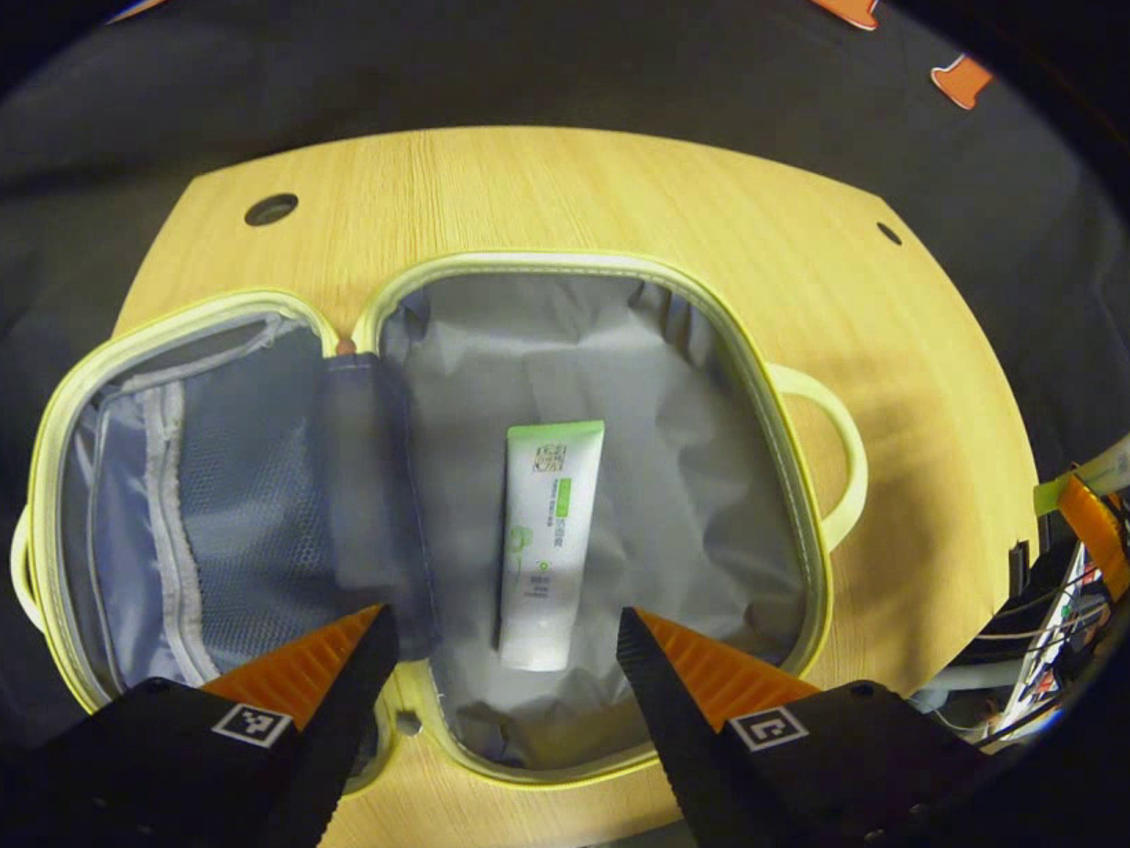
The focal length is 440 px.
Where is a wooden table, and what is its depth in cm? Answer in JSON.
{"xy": [594, 193], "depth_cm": 39.2}
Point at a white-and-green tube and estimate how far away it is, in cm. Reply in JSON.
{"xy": [546, 545], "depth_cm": 21.4}
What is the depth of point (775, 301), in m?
0.36
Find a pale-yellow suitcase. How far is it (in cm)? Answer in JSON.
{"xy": [594, 269], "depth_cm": 26.1}
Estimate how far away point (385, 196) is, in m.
0.37
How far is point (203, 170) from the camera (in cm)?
36.6
